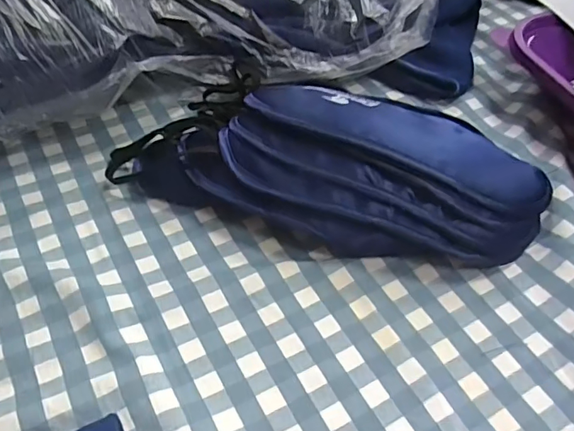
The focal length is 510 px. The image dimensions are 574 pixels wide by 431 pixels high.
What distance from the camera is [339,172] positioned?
0.813 feet

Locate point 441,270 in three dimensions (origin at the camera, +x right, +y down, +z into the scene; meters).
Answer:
(0.079, 0.028, 0.260)

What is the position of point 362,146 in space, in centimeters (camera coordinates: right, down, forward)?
(3.7, -3.4, 24.8)

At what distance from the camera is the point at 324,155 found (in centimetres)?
25.0

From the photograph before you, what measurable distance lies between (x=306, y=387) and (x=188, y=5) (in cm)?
23.3

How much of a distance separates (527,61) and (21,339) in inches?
12.93

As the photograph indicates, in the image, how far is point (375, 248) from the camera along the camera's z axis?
256mm

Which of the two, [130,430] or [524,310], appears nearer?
[130,430]

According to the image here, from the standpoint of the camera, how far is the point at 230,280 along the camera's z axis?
252 millimetres

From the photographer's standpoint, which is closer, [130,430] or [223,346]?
[130,430]

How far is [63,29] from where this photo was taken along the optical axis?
10.63 inches

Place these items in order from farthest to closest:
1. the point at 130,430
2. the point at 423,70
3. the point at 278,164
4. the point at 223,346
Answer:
the point at 423,70 → the point at 278,164 → the point at 223,346 → the point at 130,430

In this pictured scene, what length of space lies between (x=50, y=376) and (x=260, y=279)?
4.04 inches

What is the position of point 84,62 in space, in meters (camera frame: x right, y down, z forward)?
(-0.111, -0.084, 0.277)

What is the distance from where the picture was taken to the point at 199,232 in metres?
0.275

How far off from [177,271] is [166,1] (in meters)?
0.166

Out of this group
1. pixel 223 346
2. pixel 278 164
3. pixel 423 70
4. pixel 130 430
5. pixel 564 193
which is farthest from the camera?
pixel 423 70

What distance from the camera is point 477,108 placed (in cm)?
34.7

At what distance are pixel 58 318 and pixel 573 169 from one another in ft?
0.980

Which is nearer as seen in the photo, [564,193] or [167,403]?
[167,403]

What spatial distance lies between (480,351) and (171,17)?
25.4 cm

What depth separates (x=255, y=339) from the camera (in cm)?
23.4

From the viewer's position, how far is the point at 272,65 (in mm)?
337
